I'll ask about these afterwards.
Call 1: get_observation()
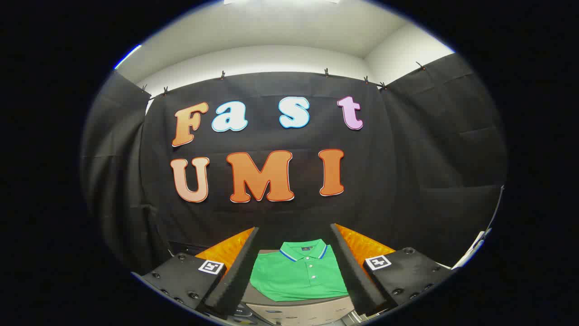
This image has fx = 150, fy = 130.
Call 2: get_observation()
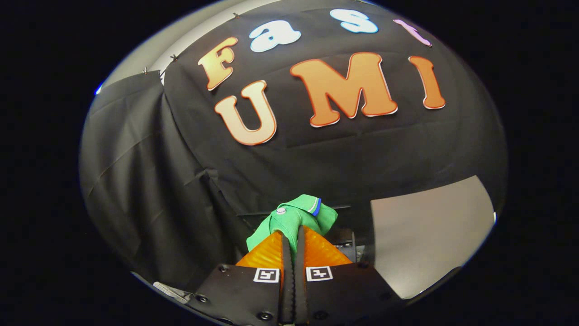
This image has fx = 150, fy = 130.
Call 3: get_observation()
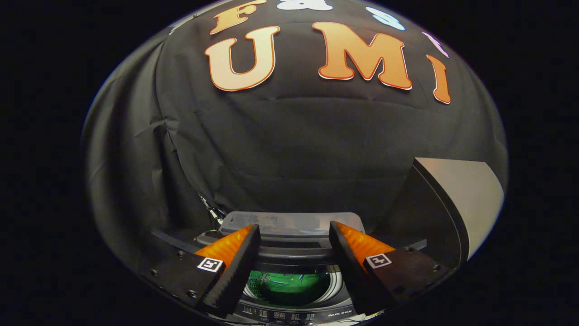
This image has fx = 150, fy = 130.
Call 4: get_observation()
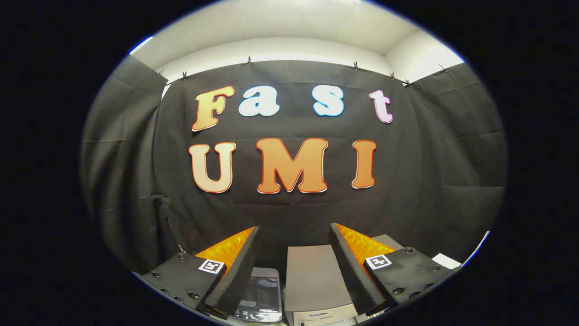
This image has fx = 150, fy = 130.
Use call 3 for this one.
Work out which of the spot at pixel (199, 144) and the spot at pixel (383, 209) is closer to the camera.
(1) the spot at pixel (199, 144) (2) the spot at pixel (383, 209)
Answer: (1) the spot at pixel (199, 144)
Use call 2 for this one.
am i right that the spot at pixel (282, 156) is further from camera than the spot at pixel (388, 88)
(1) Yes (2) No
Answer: (1) Yes
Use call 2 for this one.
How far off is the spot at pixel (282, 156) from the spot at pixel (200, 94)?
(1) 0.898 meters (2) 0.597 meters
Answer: (2) 0.597 meters
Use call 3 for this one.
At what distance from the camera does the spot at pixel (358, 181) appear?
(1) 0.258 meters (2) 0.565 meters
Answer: (2) 0.565 meters
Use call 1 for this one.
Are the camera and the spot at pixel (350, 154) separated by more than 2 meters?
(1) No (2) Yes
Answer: (1) No
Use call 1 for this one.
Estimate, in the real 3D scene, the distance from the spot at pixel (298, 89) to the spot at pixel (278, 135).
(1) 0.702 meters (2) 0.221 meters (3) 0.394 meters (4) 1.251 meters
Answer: (3) 0.394 meters
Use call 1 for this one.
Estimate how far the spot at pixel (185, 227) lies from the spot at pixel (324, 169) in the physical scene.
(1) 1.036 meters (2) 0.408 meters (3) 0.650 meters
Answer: (1) 1.036 meters
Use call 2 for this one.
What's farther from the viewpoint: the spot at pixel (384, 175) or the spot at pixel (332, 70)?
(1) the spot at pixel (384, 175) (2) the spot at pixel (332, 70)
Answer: (1) the spot at pixel (384, 175)
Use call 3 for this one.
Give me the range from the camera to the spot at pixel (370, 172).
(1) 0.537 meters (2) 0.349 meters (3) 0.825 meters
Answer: (1) 0.537 meters
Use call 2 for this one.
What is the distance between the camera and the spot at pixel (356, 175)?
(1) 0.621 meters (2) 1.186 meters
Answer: (1) 0.621 meters
